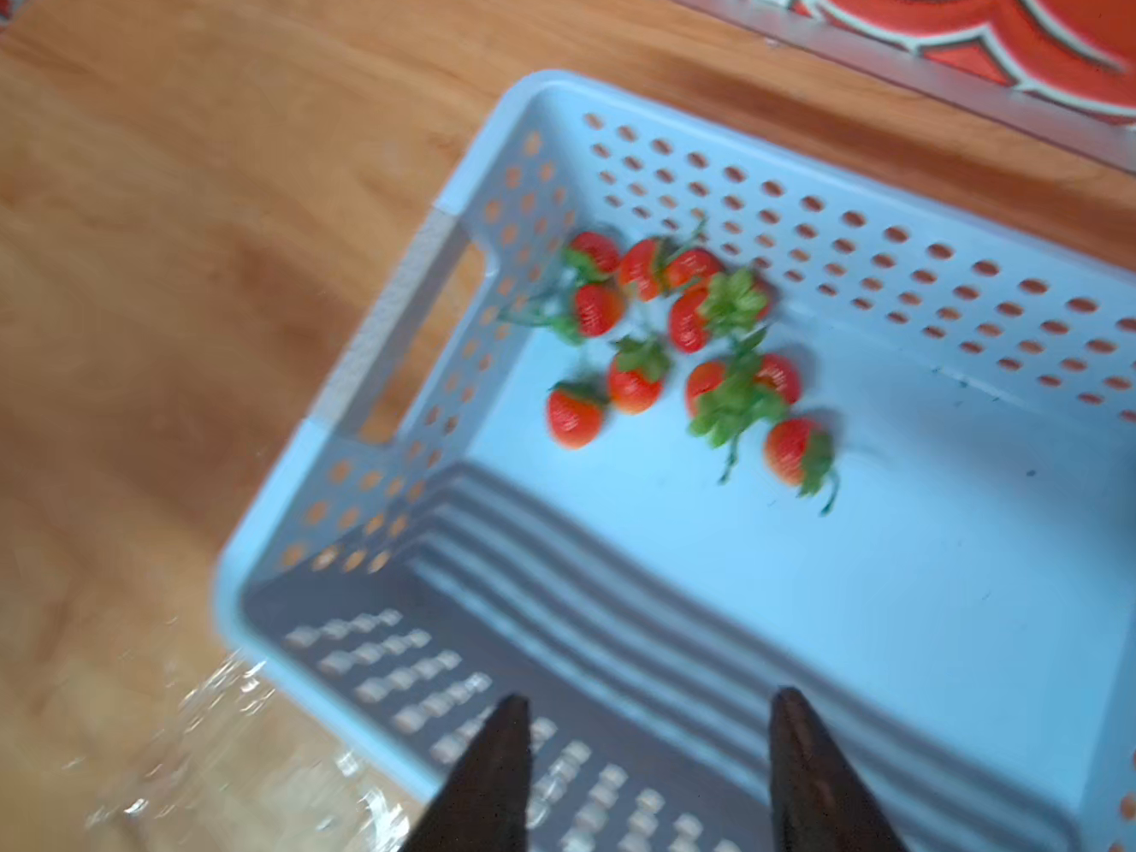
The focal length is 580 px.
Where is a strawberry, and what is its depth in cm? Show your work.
Location: (639, 367)
Edges: (630, 413), (645, 340)
Size in the image = √((645 - 630)² + (413 - 340)²) = 75 px
True size ≈ 3.2 cm
Depth = focal length × true size / size in the image = 580 × 3.2 / 75 = 24.7 cm
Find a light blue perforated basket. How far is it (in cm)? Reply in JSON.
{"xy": [1135, 484], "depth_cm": 22.8}
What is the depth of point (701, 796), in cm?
21.9
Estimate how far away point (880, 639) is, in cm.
22.7
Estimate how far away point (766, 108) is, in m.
0.308
